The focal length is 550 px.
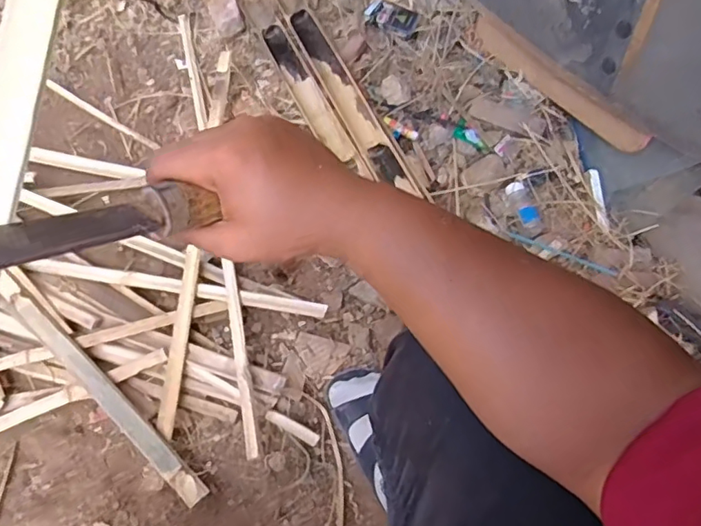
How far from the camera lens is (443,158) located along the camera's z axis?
3.298 ft

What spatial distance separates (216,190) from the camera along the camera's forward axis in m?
0.327

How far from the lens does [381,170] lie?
3.247 ft

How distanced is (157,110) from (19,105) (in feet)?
2.890

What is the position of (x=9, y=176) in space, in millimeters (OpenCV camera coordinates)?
(-171, -45, 289)

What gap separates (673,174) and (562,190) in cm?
17.7

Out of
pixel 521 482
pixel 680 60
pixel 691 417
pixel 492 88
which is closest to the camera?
pixel 691 417

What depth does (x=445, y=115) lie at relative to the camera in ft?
3.376

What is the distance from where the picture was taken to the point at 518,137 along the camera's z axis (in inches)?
38.27

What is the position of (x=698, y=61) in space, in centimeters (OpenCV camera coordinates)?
(47.2, -27.4, 69.7)

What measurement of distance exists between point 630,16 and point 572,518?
70.6 centimetres

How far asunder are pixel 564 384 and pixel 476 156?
0.741 metres

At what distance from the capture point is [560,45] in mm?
896

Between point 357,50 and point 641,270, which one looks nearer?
point 641,270

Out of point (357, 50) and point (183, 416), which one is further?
point (357, 50)

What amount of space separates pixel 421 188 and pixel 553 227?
0.234 metres

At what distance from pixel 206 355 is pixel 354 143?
439 mm

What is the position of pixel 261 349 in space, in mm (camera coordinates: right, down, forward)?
(-134, 129, 875)

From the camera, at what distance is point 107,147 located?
1.074 meters

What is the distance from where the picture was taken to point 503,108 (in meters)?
1.005

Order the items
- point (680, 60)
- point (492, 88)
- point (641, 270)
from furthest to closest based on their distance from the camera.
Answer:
1. point (492, 88)
2. point (641, 270)
3. point (680, 60)

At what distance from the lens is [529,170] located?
38.31 inches

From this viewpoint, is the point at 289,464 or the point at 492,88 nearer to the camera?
the point at 289,464
